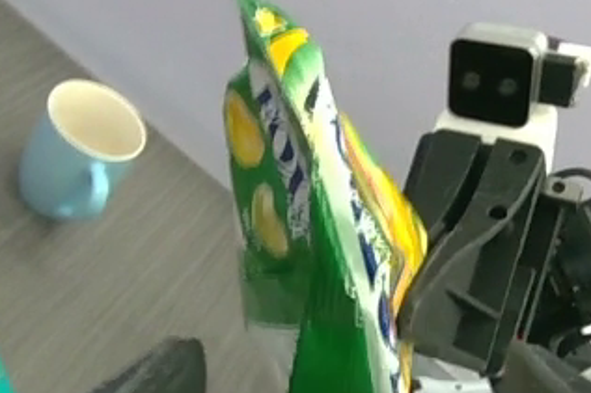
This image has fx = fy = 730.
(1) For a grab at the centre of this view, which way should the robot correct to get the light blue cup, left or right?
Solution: Left
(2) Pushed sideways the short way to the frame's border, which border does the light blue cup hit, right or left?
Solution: Left
